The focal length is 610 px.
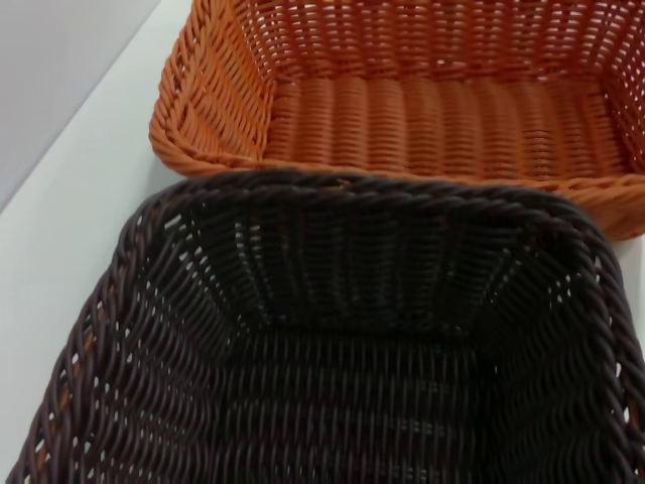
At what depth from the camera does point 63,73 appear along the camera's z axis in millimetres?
445

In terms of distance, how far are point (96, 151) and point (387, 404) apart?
10.88 inches

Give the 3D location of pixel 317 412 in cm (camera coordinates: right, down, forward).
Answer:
(0.1, 8.5, 31.1)

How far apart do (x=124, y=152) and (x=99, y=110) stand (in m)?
0.052

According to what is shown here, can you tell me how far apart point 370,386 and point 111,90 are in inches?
12.36

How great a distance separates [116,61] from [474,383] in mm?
375

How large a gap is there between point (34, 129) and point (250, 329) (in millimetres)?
221

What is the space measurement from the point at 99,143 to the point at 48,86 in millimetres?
50

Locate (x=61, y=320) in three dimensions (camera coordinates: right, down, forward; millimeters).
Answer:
(-150, 45, 366)

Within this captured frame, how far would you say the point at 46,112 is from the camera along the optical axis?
0.437 m

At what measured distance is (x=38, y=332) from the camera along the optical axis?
363 millimetres

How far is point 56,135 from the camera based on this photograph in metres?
0.451

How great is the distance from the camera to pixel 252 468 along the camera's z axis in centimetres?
29.8

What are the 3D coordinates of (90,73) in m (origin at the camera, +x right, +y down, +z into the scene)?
(-0.172, -0.131, 0.473)

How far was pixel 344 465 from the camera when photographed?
0.294m

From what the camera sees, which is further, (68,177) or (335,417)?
(68,177)

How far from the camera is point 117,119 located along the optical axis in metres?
0.460

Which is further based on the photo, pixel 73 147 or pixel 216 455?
pixel 73 147

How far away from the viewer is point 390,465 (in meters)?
0.292

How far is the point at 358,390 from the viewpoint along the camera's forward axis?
0.316 meters
